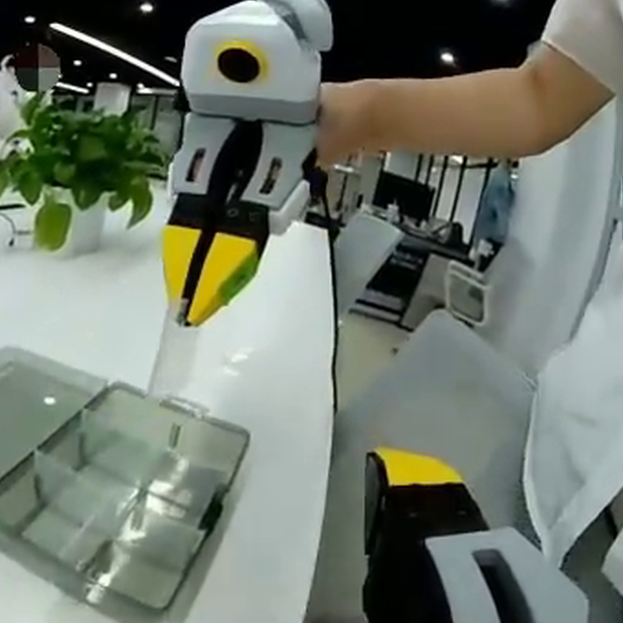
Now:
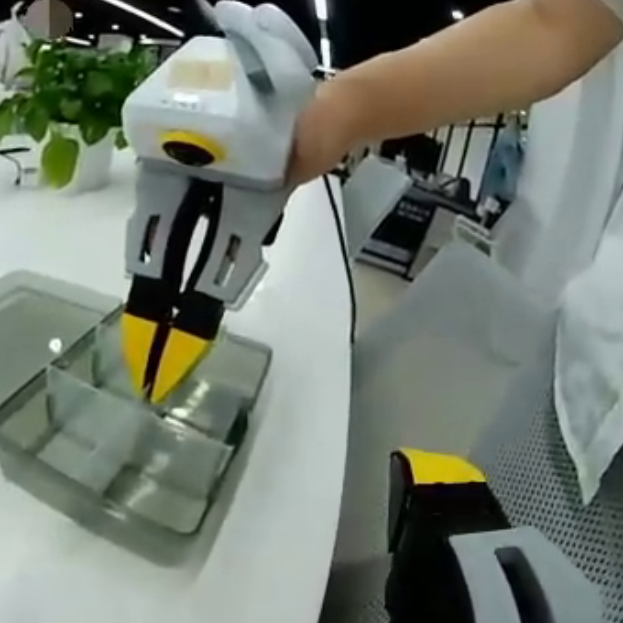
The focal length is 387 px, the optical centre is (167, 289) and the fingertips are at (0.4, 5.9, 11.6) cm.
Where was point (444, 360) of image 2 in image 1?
[422, 435]
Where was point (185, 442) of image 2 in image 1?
[163, 521]
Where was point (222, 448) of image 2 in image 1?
[196, 532]
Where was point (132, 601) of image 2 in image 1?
out of view
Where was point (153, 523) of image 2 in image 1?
[128, 598]
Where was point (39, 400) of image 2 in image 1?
[27, 480]
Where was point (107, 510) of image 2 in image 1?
[86, 585]
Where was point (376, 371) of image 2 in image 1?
[357, 438]
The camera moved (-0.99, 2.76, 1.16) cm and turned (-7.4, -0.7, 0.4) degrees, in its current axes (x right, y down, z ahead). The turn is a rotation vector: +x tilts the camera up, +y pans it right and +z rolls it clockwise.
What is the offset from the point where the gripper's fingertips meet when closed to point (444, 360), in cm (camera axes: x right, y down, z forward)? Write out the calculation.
In image 1: (422, 435)
Lens distortion: too large to triangulate
Depth by eye ~ 23.6 cm
Right of the camera ~ 21.1 cm
Down from the camera ~ 5.4 cm
Offset = (right, down, depth) - fingertips = (21.1, 5.4, 23.6) - (0.4, 5.9, 11.6) = (20.7, -0.5, 12.0) cm
Is that point where the fingertips would close? no
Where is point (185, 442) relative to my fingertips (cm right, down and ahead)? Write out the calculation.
In image 1: (163, 521)
Lens distortion: too large to triangulate
Depth by eye ~ 18.7 cm
Right of the camera ~ 0.9 cm
Down from the camera ~ 7.9 cm
Offset = (right, down, depth) - fingertips = (0.9, 7.9, 18.7) - (0.4, 5.9, 11.6) = (0.5, 2.0, 7.1) cm
Is that point where the fingertips would close? no
